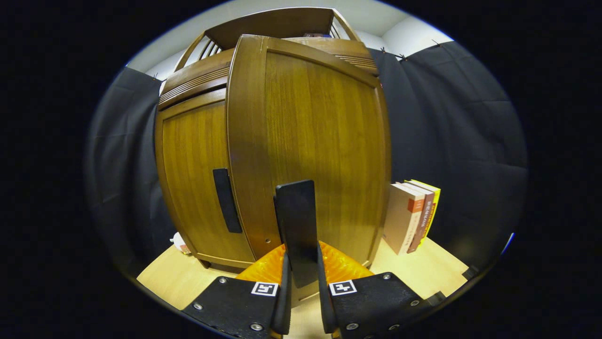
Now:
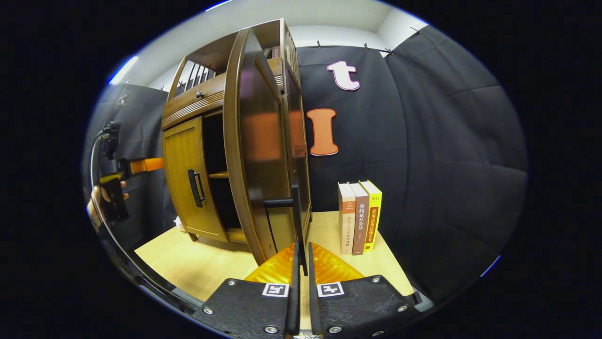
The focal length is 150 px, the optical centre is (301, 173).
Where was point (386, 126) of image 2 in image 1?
[407, 128]
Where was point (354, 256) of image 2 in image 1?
[409, 254]
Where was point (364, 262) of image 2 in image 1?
[420, 259]
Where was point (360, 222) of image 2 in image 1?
[424, 219]
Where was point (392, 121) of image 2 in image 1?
[411, 123]
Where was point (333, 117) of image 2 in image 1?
hidden
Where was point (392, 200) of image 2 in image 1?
hidden
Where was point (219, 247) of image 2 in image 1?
hidden
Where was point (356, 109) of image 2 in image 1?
hidden
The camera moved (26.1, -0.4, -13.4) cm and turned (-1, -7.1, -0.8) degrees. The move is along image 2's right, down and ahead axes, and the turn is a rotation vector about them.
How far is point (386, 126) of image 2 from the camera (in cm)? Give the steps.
In image 1: (407, 128)
Lens distortion: too large to triangulate
Depth by eye ≈ 83.5 cm
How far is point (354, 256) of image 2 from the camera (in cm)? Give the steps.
In image 1: (409, 254)
Lens distortion: too large to triangulate
Depth by eye ≈ 46.9 cm
